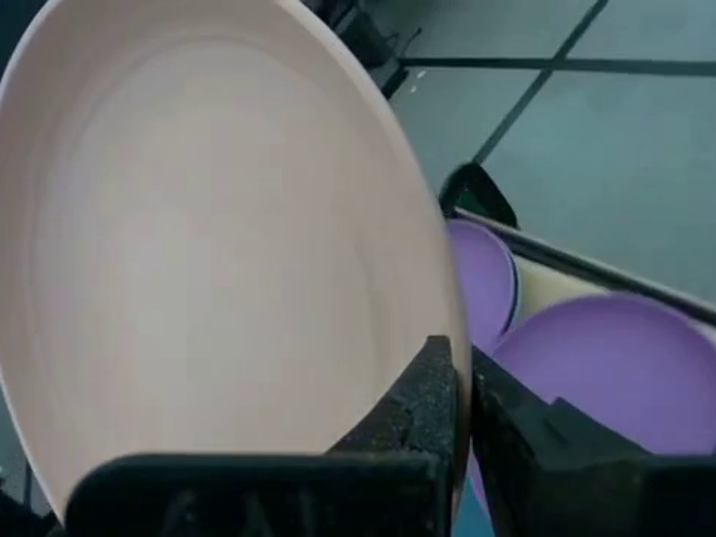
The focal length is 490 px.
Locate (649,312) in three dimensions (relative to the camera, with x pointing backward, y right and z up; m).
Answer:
(-0.324, 0.207, -0.031)

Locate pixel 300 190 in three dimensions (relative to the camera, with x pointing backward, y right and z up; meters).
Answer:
(-0.131, -0.015, 0.021)

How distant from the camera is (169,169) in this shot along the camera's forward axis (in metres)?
0.157

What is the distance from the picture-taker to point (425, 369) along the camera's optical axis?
0.086 metres

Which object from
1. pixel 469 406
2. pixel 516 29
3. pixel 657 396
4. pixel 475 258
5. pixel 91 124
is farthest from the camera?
pixel 516 29

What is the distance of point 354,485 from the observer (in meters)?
0.036

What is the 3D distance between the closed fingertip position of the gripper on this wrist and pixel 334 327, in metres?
0.037

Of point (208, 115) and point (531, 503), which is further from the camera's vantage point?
point (208, 115)

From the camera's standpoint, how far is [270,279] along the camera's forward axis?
14.4 cm

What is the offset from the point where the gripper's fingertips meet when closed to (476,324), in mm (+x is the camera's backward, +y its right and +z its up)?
(-352, 94, -35)

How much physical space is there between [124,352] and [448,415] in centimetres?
14.4

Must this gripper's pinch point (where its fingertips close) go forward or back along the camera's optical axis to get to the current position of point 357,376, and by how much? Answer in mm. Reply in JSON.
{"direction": "forward", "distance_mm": 22}

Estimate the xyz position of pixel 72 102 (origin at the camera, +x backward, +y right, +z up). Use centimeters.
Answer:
(-16.2, -9.0, 5.3)

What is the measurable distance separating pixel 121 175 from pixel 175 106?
34 millimetres

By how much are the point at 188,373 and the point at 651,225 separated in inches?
58.09

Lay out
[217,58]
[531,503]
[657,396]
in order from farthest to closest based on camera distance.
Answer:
[657,396]
[217,58]
[531,503]

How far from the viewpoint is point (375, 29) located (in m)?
2.774

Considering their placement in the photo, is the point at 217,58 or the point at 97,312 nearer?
the point at 217,58

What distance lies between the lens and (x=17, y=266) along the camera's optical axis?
7.22 inches

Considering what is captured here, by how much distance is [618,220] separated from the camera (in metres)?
1.403

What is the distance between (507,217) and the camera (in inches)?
26.61

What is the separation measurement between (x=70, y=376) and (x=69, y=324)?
0.74 inches

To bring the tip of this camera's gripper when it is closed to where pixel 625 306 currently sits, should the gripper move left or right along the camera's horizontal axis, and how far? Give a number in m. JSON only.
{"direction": "right", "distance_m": 0.176}

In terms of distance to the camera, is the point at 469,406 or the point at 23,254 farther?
the point at 23,254

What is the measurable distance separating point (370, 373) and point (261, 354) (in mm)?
39

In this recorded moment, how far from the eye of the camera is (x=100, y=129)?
16.6cm

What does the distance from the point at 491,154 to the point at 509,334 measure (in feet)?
5.590
